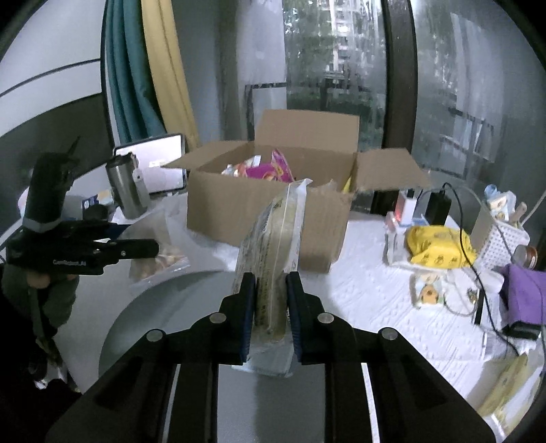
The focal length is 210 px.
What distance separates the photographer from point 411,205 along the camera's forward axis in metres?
0.339

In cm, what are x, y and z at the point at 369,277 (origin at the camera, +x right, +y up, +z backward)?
(15.3, -8.6, -29.5)

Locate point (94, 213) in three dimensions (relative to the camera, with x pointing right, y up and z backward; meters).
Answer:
(-0.460, 0.023, -0.409)

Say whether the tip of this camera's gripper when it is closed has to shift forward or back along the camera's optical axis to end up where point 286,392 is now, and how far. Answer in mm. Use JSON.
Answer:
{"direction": "forward", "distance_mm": 37}

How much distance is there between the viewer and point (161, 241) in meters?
0.206

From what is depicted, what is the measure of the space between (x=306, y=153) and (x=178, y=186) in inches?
13.97

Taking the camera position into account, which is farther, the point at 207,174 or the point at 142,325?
the point at 207,174

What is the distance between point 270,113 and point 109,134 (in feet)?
1.729

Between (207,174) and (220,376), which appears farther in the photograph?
(207,174)

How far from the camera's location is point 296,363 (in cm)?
19.4

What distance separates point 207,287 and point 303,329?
24.9 centimetres

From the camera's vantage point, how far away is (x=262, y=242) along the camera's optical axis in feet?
0.426

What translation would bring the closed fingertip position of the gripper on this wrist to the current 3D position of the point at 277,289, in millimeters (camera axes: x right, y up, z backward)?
(3, 0, 19)

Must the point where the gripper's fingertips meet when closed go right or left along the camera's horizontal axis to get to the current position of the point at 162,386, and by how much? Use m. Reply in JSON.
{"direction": "left", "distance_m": 0.037}

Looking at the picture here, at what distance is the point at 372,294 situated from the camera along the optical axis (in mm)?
268

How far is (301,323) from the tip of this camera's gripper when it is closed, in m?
0.055

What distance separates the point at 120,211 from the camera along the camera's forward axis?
48.5 centimetres

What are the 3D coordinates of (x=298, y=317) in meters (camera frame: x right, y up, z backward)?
(0.011, -0.039, -0.081)

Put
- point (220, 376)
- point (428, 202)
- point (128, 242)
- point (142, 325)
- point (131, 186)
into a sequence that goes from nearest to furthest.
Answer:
point (128, 242) < point (220, 376) < point (142, 325) < point (428, 202) < point (131, 186)

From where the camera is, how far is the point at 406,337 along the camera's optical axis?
19.9 cm

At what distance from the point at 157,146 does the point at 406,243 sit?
65.8 cm

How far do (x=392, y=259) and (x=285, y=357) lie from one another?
22.6cm

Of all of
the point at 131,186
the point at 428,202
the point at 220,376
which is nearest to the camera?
the point at 220,376

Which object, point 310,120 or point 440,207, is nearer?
point 440,207

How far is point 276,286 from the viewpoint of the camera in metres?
0.111

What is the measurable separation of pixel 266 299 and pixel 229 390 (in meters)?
0.155

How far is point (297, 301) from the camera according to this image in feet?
0.297
